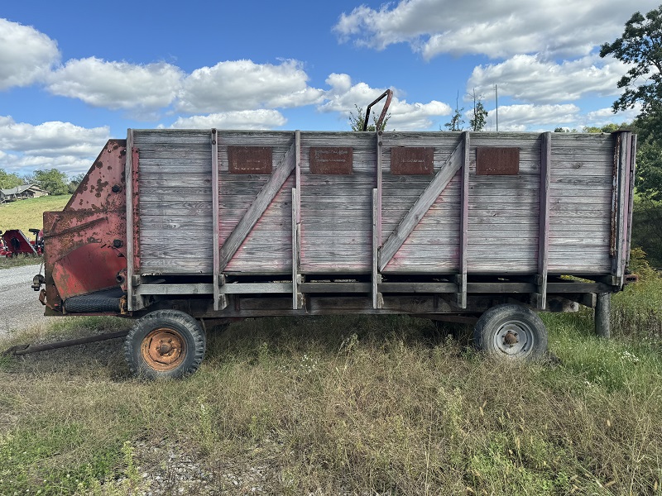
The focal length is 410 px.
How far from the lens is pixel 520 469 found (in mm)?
2787

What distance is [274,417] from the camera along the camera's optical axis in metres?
3.76

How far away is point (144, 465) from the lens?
3236mm

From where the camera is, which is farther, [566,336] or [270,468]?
[566,336]

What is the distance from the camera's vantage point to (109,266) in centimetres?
483

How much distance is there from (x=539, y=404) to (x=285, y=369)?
8.71 ft

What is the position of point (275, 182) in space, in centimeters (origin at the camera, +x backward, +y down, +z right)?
(-454, -73, -62)

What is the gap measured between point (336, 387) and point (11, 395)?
3462mm

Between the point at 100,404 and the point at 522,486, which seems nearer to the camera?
the point at 522,486

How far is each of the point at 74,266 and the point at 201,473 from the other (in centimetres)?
300

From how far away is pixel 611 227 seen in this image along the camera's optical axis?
15.2 feet

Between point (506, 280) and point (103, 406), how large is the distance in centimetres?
492

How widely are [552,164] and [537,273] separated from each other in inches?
48.7

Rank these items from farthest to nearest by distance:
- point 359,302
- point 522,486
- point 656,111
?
point 656,111
point 359,302
point 522,486

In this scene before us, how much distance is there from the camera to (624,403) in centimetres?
359

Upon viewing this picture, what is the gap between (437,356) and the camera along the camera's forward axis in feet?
15.8

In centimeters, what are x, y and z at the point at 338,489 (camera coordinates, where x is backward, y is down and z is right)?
(-291, 173, 5)

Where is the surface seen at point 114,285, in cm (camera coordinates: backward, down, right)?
(-490, 45, -260)

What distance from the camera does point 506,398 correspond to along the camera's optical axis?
12.5ft

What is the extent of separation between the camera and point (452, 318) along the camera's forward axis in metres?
5.17

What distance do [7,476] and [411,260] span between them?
4.00 metres

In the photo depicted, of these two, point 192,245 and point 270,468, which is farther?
point 192,245

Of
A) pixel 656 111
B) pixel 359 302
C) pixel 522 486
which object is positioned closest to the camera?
pixel 522 486
